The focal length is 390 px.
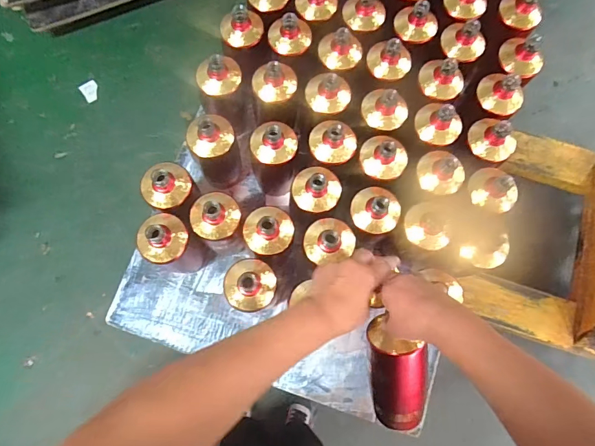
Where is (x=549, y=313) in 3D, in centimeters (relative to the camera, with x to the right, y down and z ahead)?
(75.8, 27.4, 121.3)

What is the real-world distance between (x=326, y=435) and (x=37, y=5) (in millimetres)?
1764

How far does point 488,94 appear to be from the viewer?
678 millimetres

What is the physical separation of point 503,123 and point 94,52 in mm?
1520

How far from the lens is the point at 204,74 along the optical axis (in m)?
0.655

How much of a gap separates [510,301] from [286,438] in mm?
785

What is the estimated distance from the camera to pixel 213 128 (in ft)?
2.052

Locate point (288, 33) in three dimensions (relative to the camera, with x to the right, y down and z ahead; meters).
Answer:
(-0.017, -0.327, 0.680)

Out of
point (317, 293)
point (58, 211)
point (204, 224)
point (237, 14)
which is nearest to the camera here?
point (317, 293)

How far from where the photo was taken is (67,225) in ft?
4.335

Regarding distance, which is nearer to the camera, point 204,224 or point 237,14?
point 204,224

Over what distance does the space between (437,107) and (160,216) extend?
0.469 meters

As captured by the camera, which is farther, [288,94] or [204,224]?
[288,94]

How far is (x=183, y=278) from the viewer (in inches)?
28.95

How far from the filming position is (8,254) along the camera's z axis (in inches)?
50.50

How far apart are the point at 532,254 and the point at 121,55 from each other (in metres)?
1.705

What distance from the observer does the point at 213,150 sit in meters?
0.629

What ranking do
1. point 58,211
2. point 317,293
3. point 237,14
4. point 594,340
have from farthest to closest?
point 58,211 > point 594,340 > point 237,14 > point 317,293

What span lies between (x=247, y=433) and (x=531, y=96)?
5.530 feet

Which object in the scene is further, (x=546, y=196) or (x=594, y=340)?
(x=546, y=196)

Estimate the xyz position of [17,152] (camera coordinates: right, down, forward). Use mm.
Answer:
(-993, -250, 1362)

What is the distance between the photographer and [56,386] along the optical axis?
1.228 m

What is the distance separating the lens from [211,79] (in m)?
0.661
